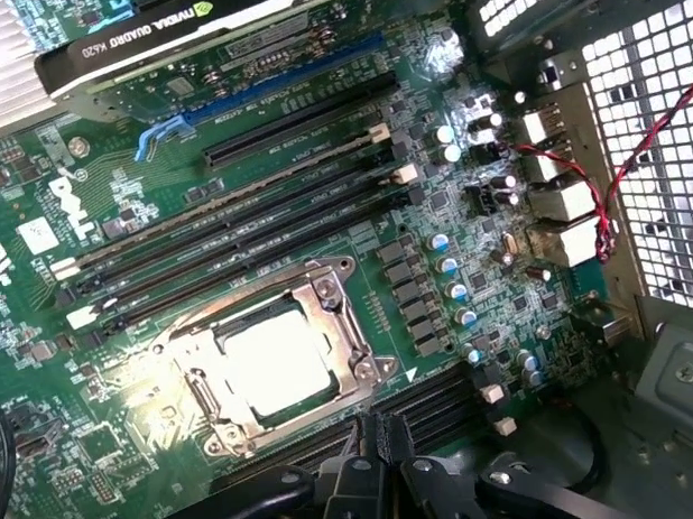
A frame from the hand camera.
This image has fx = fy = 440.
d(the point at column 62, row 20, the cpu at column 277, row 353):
6.5 inches
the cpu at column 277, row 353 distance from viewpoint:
8.1 inches
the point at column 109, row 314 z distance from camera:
7.6 inches
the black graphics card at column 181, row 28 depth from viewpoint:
4.8 inches
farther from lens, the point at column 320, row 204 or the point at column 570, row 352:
the point at column 570, row 352
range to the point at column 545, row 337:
9.2 inches
